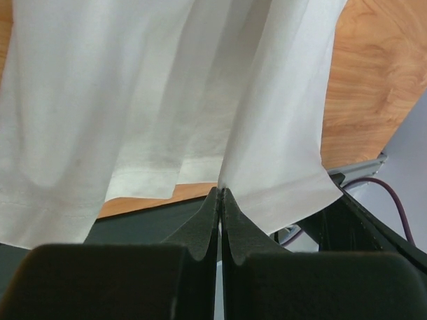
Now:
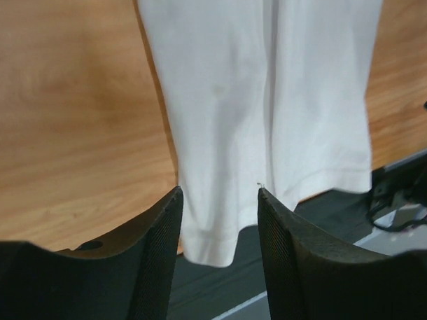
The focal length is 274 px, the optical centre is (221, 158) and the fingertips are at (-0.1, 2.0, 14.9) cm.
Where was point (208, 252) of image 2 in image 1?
[35, 225]
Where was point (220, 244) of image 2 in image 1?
[65, 215]
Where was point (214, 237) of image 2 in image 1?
[57, 201]
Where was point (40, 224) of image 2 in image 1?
out of view
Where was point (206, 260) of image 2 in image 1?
[28, 239]
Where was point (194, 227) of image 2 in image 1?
[19, 176]
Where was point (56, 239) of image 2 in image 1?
out of view
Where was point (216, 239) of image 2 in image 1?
[61, 203]
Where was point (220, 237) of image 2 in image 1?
[71, 201]
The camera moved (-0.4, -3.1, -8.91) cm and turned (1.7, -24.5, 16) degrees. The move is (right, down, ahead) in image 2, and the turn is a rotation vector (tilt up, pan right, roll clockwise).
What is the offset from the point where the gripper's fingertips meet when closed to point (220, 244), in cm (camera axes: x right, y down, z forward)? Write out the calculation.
Same point in image 1: (65, 215)
Lens distortion: small
With the camera's turn undone = (65, 215) rotated by (-1.7, 24.5, -16) degrees = (214, 237)
Shift in y = 237 - 244 = -7 px, too small to triangulate
Depth ≈ 23.0 cm
Right of the camera = (x - centre x) * depth / focal length = (220 - 221) * 23.0 / 274 = -0.1 cm
Down from the camera = (y - centre y) * depth / focal length = (244 - 158) * 23.0 / 274 = 7.2 cm
Offset = (right, down, depth) - fingertips = (-0.1, 7.2, 23.0) - (-0.1, 2.0, 14.9) = (0.0, 5.2, 8.1) cm
Between the fingers? no
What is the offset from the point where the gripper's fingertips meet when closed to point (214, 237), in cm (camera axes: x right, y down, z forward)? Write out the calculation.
Same point in image 1: (57, 201)
Lens distortion: small
With the camera's turn undone = (57, 201) rotated by (-1.7, 24.5, -16) degrees = (205, 226)
Shift in y = 226 - 237 = -11 px
Pixels from centre = 226 - 158 = 68 px
Depth = (focal length * move down - pixels from centre * move ahead) / shift = (274 * (-3.1) - 68 * (-8.91)) / (-11) = (-849.4 - (-605.88)) / (-11) = -243.52 / (-11) = 22.1 cm
Right of the camera = (x - centre x) * depth / focal length = (214 - 221) * 22.1 / 274 = -0.6 cm
Down from the camera = (y - centre y) * depth / focal length = (237 - 158) * 22.1 / 274 = 6.4 cm
Offset = (right, down, depth) - fingertips = (-0.6, 6.4, 22.1) - (-0.1, 2.0, 14.9) = (-0.5, 4.4, 7.2) cm
Between the fingers? no
